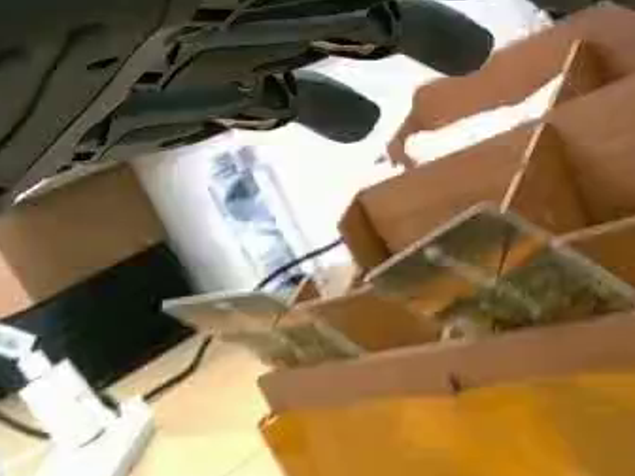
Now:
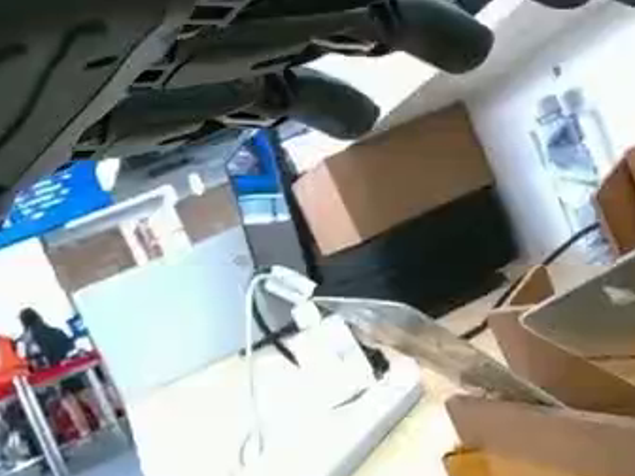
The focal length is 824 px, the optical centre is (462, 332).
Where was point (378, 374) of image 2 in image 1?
[115, 413]
